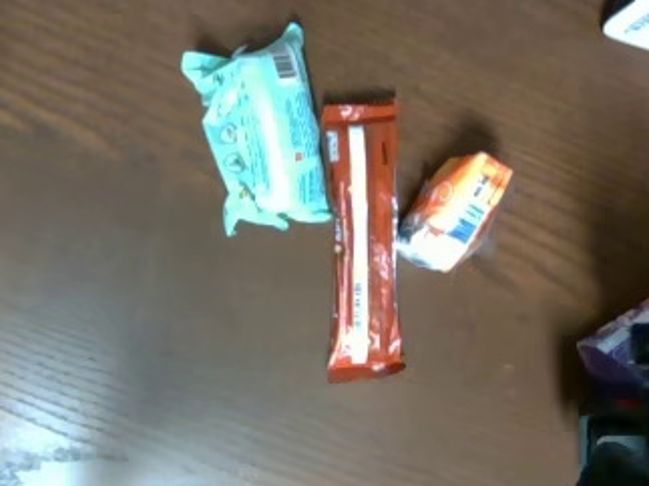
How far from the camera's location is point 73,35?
1.305ft

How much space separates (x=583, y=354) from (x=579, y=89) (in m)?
0.18

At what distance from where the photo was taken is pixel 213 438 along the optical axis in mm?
428

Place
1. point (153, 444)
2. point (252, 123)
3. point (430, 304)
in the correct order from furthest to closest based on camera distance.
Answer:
point (430, 304)
point (153, 444)
point (252, 123)

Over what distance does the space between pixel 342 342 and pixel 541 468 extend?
0.18 metres

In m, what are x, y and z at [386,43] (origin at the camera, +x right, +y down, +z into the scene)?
(0.040, -0.132, 0.439)

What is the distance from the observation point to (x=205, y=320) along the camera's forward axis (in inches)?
16.64

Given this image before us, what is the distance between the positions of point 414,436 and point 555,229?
0.568ft

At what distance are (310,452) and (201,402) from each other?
0.08 metres

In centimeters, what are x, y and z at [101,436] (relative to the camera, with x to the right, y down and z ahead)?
(-14.6, 12.7, 41.2)

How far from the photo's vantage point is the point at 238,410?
1.411 feet

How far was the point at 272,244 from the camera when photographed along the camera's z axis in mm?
429

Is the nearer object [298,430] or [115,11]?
[115,11]

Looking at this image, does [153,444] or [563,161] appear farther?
[563,161]

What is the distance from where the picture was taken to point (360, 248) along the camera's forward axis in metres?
0.42

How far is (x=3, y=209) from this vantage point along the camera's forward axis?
0.39 metres

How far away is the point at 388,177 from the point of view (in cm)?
42.0

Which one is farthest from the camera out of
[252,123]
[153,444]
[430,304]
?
[430,304]

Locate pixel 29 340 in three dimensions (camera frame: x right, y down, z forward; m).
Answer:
(-0.189, 0.062, 0.400)

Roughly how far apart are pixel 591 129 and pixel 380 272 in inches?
7.25

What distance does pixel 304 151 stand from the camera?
0.40 m

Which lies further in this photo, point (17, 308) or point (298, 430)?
point (298, 430)

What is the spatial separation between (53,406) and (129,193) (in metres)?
0.15
